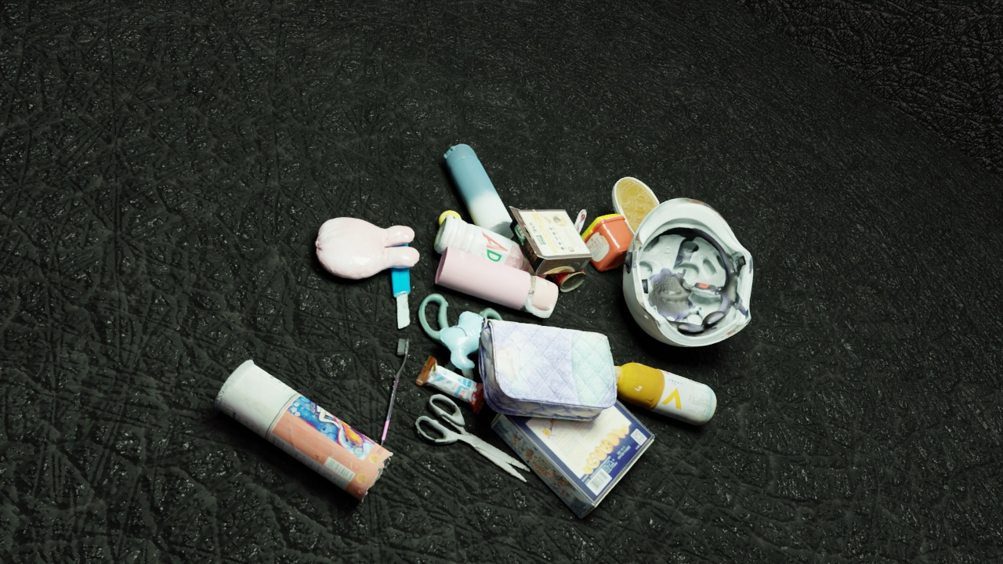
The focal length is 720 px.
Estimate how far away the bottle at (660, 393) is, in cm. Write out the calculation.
Edge pixels: (615, 376), (715, 410)
Physical span across the view: about 16.8 cm
Span in pixels = sqrt((715 - 615)^2 + (410 - 376)^2) = 106 px
Depth = focal length * physical span / span in pixels = 720 * 16.8 / 106 = 114.1 cm
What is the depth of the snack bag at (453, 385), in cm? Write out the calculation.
Edge pixels: (420, 370), (483, 400)
Physical span across the view: about 10.1 cm
Span in pixels = sqrt((483 - 420)^2 + (400 - 370)^2) = 70 px
Depth = focal length * physical span / span in pixels = 720 * 10.1 / 70 = 103.9 cm
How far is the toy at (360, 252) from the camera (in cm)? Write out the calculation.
Edge pixels: (314, 243), (419, 258)
Physical span across the view: about 16.7 cm
Span in pixels = sqrt((419 - 314)^2 + (258 - 243)^2) = 106 px
Depth = focal length * physical span / span in pixels = 720 * 16.7 / 106 = 113.4 cm
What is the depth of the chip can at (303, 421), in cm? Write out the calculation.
Edge pixels: (226, 379), (378, 479)
Physical span across the view: about 22.3 cm
Span in pixels = sqrt((378 - 226)^2 + (479 - 379)^2) = 182 px
Depth = focal length * physical span / span in pixels = 720 * 22.3 / 182 = 88.2 cm
